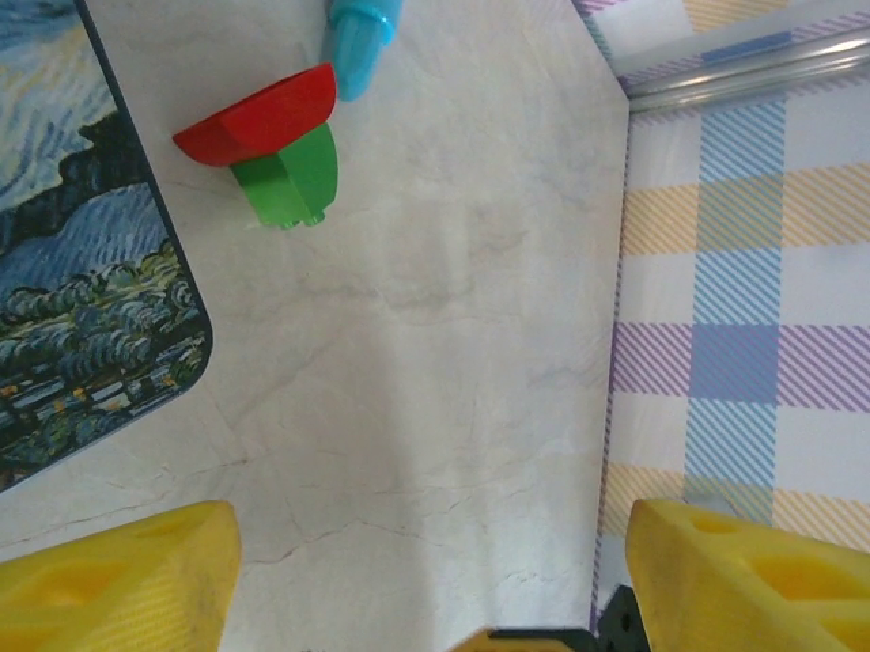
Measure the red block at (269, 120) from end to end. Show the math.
True span ≈ 6.4 cm
Edge pixels: (194, 159), (336, 87)
Span in the image = √((336 - 194)² + (159 - 87)²) = 159 px
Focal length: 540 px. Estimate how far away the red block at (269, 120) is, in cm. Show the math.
Distance = focal length · true span / span in the image = 540 · 6.4 / 159 = 21.7 cm
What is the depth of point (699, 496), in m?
0.602
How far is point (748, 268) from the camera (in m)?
0.610
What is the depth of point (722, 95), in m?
0.640
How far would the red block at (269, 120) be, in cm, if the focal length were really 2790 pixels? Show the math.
Distance = focal length · true span / span in the image = 2790 · 6.4 / 159 = 112.3 cm
